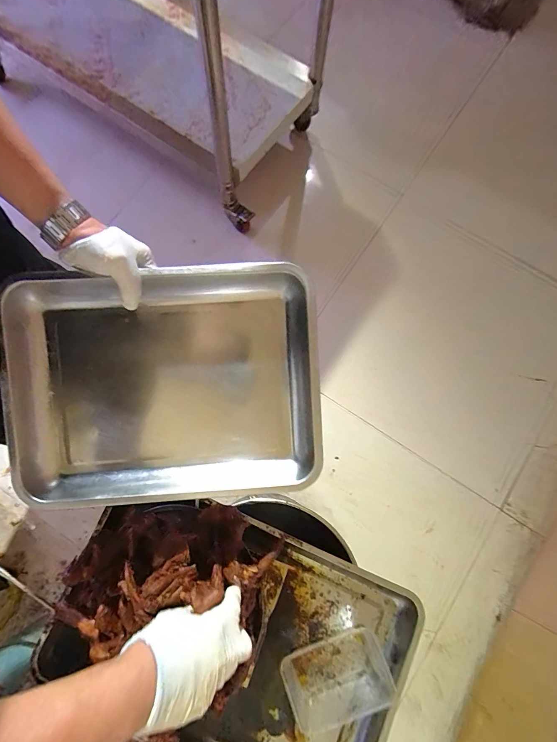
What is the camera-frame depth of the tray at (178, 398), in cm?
43.6
